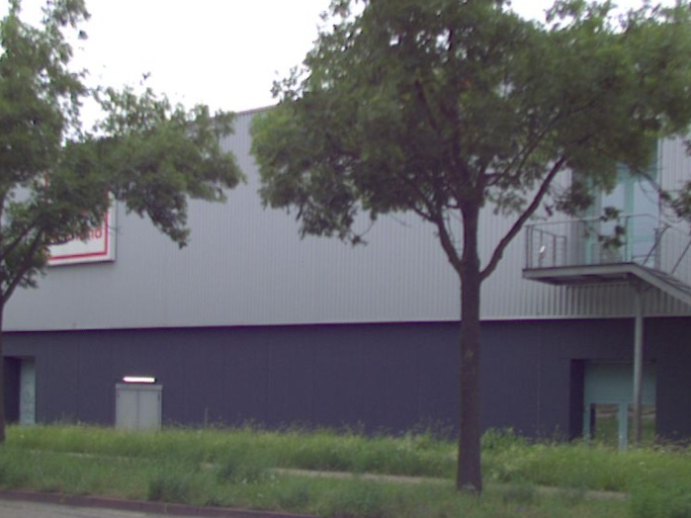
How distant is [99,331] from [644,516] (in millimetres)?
28368

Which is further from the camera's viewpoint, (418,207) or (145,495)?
(418,207)

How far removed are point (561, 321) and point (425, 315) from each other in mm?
3936

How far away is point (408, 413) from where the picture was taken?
2872cm

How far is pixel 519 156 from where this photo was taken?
1178cm

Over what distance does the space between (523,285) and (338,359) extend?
636cm

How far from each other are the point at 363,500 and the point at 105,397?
1019 inches

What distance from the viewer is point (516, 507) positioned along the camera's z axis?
11.8 metres

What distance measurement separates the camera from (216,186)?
20.2 m

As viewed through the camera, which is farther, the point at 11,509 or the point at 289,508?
the point at 11,509

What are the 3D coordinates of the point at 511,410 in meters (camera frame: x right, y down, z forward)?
(4.46, 4.02, 27.01)

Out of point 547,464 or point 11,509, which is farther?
point 547,464

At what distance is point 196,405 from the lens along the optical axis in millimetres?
33368

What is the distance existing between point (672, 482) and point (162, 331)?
24347 mm

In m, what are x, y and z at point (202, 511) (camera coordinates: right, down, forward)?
(-1.95, 3.32, 13.00)

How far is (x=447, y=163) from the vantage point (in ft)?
41.6

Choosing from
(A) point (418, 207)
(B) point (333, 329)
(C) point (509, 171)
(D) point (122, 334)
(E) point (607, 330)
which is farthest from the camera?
(D) point (122, 334)

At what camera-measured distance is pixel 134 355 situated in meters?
35.4

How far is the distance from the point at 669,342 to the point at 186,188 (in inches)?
532

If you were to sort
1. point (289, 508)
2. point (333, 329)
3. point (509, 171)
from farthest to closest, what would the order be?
point (333, 329) → point (509, 171) → point (289, 508)

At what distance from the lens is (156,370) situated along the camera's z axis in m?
34.7

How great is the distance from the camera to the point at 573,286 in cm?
2585

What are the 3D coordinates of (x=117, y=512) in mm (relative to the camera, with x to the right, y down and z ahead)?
(-3260, 3510, 13580)
